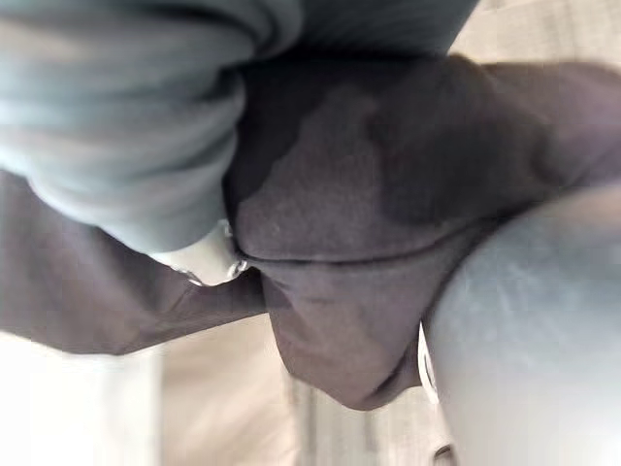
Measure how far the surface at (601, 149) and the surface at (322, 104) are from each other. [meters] 0.063 meters.
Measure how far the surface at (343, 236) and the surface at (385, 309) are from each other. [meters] 0.024 meters.
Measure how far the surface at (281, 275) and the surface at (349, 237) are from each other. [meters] 0.022 meters.
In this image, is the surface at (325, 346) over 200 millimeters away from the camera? Nope.
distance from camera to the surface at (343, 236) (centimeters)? 6.4 centimeters.
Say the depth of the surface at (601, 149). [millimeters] 64 millimeters.
